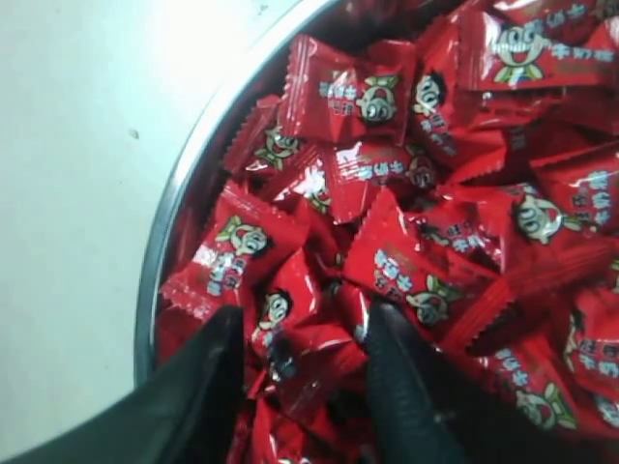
- d_depth(the spot at x=340, y=188, the spot at x=238, y=359): 3.6 cm
- larger camera distance the spot at x=565, y=370 or the spot at x=253, y=73: the spot at x=253, y=73
- further back: the spot at x=610, y=333 or the bowl @ x=179, y=208: the bowl @ x=179, y=208
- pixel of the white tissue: not visible
